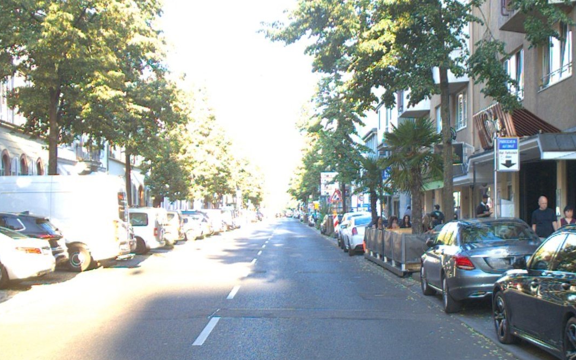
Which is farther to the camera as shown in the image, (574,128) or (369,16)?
(574,128)

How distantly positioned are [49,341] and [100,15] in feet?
48.7

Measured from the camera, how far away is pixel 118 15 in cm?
2414

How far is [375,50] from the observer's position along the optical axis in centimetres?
1829

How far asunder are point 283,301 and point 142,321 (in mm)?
3678

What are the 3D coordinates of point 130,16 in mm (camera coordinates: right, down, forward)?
(-4257, -4226, 24065)

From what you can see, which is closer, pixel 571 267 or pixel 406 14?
pixel 571 267

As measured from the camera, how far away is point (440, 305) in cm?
1535

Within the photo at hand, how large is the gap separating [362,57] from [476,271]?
6289 mm

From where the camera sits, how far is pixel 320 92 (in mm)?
56522

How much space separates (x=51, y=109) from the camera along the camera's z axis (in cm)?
2774

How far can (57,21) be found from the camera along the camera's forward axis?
24.3m

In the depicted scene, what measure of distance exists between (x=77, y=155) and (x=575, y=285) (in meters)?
46.0

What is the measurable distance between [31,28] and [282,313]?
15.1 m

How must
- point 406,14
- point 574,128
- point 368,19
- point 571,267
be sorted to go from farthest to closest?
point 574,128
point 368,19
point 406,14
point 571,267

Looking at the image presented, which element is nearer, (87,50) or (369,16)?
(369,16)

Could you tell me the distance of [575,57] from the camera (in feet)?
75.6

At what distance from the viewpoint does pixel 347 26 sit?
18069 millimetres

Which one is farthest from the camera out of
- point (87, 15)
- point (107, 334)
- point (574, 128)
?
point (87, 15)

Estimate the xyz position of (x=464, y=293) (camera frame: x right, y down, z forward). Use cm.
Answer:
(278, 170, 1371)

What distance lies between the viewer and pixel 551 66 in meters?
25.5

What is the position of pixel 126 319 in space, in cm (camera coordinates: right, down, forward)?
(-250, 206, 1358)

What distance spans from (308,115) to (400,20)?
39335mm
